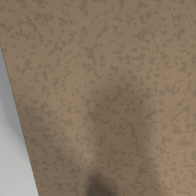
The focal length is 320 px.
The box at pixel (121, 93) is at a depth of 19.6 centimeters.
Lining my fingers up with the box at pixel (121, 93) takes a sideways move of 1.7 centimeters right.
